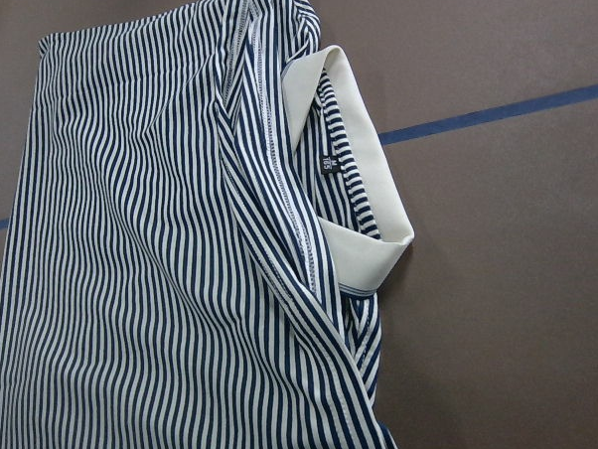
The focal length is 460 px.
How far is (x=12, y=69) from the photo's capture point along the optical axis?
0.533m

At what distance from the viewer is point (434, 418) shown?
9.90 inches

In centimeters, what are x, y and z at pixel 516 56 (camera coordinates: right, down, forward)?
(14.9, -11.6, 31.6)

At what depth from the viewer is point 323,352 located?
0.262 meters

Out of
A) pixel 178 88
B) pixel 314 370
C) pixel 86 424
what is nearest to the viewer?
pixel 314 370

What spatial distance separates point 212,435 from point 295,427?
6.0 centimetres

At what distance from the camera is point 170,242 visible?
34.7 centimetres

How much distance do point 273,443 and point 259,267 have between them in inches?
4.10

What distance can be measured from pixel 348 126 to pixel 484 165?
95mm

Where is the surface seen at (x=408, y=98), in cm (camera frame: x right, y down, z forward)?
(8.0, -9.1, 33.4)

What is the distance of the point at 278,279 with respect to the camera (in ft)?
0.931

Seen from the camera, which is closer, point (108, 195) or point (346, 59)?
point (346, 59)

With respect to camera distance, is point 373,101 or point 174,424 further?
point 373,101

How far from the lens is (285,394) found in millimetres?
270

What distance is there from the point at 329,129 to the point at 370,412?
0.625 feet

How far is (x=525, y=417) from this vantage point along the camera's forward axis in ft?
0.778

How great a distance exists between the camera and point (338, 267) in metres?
0.289

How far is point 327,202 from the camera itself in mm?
319

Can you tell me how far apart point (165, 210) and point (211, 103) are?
0.103 m

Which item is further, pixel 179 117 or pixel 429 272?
pixel 179 117

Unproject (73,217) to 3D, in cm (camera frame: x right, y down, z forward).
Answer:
(-19.7, -0.7, 40.1)

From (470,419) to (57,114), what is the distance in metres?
0.453

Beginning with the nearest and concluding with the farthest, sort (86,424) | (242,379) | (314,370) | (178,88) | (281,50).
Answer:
(314,370)
(242,379)
(86,424)
(281,50)
(178,88)
